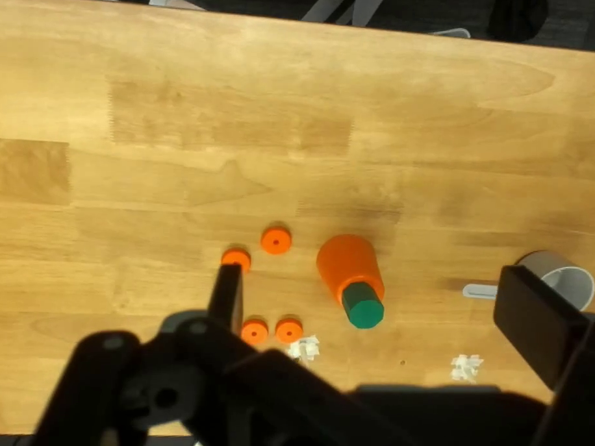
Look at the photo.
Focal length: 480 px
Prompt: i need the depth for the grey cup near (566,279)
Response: Close to 63.7 cm.

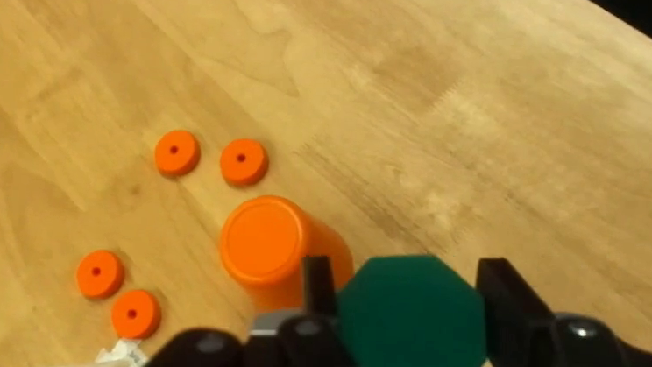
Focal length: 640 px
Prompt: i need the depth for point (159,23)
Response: Close to 56.5 cm.

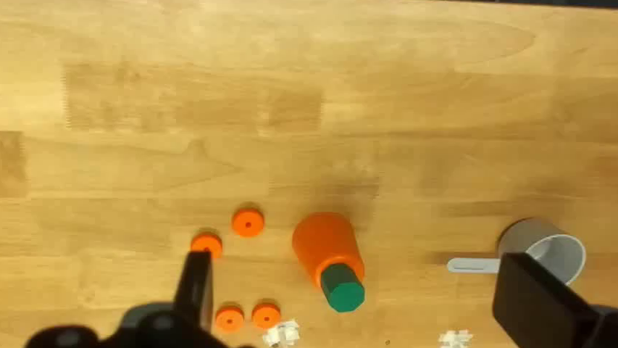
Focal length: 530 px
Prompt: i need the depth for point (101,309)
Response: Close to 63.1 cm.

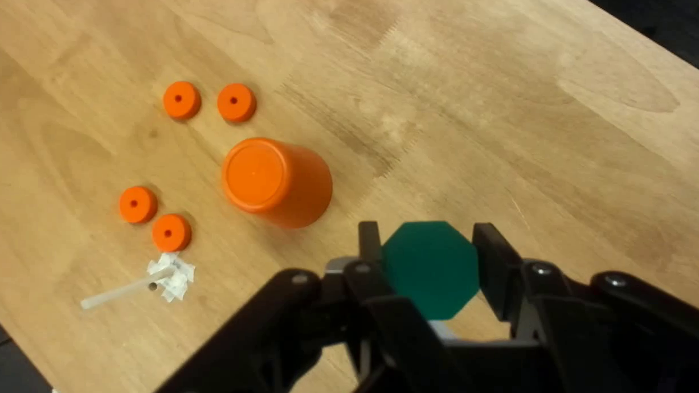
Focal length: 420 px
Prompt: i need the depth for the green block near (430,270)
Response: Close to 15.8 cm.

